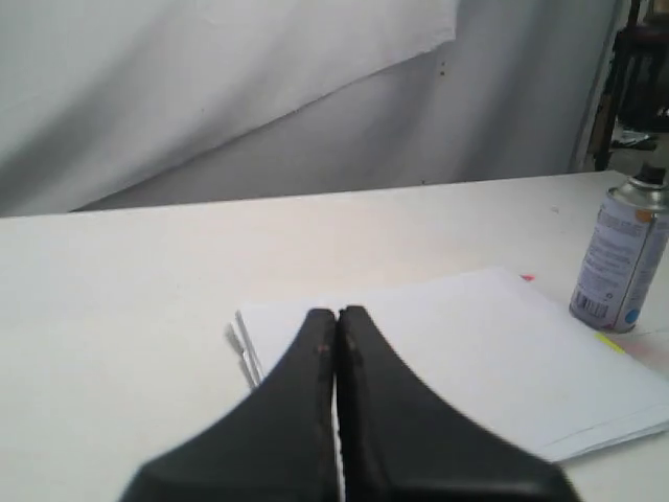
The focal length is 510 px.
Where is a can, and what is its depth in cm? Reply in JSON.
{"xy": [628, 243], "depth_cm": 46.6}
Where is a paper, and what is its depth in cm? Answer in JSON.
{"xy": [505, 355], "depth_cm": 45.0}
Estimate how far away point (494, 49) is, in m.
1.10
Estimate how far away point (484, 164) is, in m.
1.26
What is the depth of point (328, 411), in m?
0.07
